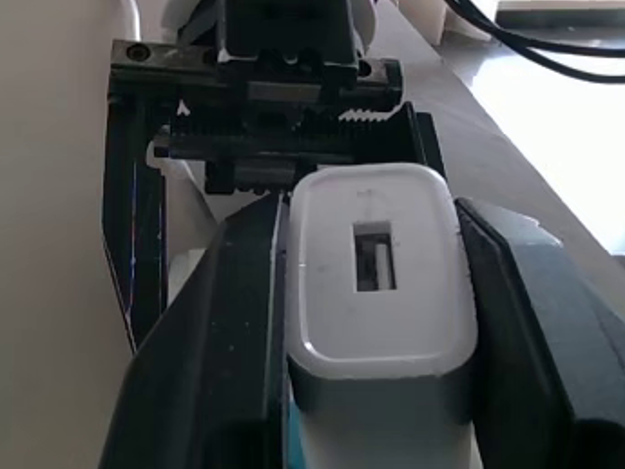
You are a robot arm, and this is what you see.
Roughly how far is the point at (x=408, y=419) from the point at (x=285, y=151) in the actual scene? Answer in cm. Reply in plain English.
About 13.3 centimetres.
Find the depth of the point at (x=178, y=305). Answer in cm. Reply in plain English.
Roughly 7.6 centimetres.
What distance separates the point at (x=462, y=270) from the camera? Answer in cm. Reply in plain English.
8.7 centimetres, roughly.
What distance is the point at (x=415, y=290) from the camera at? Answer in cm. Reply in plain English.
Roughly 8.5 centimetres from the viewpoint.
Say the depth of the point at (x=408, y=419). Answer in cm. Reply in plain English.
Roughly 8.4 centimetres from the viewpoint.
